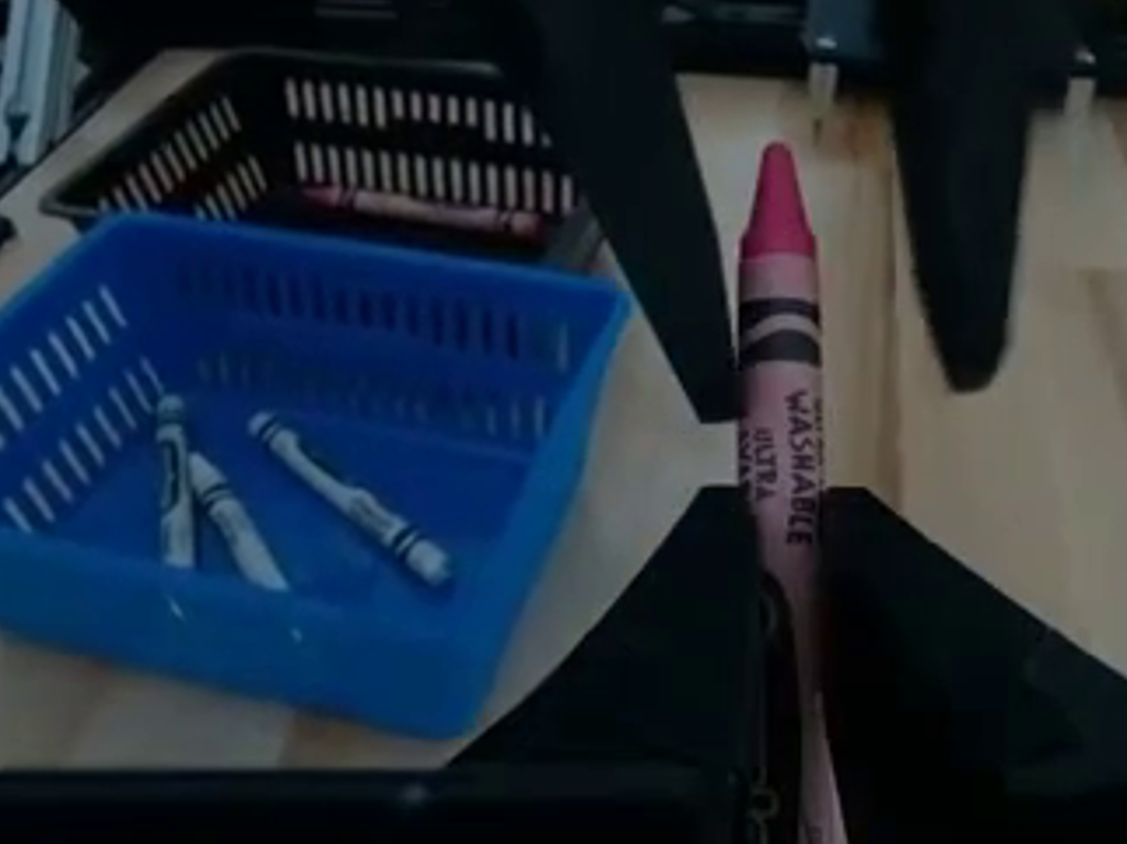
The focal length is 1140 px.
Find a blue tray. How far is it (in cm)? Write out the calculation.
Position in the image: (428, 355)
Endpoints: (149, 666), (257, 231)
Size in pixels = sqrt((257 - 149)**2 + (666 - 231)**2) = 448 px
Physical size ~ 11.6 cm
Distance from the camera = focal length * physical size / size in pixels = 1140 * 11.6 / 448 = 29.5 cm
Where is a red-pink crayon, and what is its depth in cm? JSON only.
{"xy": [778, 285], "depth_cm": 11.1}
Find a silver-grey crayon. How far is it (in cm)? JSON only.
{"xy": [418, 558], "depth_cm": 28.2}
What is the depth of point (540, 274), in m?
0.29
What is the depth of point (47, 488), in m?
0.29
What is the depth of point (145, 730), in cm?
25.4
